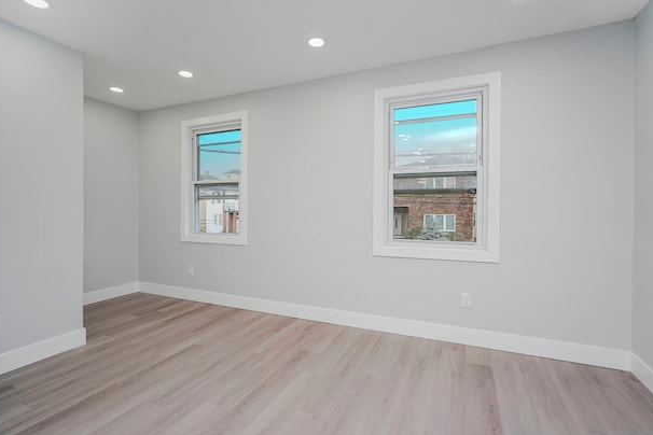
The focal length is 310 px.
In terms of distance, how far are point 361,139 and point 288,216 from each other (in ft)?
3.75

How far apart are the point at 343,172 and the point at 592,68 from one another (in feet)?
6.90

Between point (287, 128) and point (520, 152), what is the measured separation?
2.25 metres

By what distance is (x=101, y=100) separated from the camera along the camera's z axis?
396 cm

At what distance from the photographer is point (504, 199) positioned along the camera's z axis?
2559 mm

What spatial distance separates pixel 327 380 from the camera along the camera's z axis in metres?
2.17

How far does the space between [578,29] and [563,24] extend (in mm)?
183

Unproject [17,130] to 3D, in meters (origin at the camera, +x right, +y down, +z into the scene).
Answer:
(-2.26, -0.64, 2.32)

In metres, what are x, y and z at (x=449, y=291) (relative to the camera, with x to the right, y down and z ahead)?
(1.08, 0.64, 2.75)

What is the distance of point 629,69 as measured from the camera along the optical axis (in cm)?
221

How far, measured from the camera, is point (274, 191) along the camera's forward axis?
3524 mm

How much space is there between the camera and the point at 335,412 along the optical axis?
6.00 feet

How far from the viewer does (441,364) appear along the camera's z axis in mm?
2366

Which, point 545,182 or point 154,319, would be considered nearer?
point 545,182

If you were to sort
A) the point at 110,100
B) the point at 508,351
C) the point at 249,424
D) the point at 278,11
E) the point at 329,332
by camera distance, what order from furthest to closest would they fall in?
the point at 110,100 > the point at 329,332 > the point at 508,351 > the point at 278,11 > the point at 249,424

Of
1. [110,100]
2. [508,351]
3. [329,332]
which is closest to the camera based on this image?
[508,351]

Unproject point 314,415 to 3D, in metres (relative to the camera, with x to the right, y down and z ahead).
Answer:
(-0.07, 1.13, 1.81)

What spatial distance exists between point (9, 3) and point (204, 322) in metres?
2.88

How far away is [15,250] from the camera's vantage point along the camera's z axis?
7.65 feet

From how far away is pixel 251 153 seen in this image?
3643 millimetres

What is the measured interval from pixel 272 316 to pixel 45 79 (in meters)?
2.87

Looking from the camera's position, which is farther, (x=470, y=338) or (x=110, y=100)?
(x=110, y=100)

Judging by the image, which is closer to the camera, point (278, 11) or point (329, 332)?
point (278, 11)
